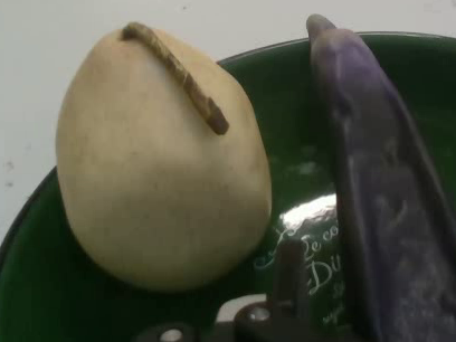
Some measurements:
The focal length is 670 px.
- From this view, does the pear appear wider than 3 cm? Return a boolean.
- true
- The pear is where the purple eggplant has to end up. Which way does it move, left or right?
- left
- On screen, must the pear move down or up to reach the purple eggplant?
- down
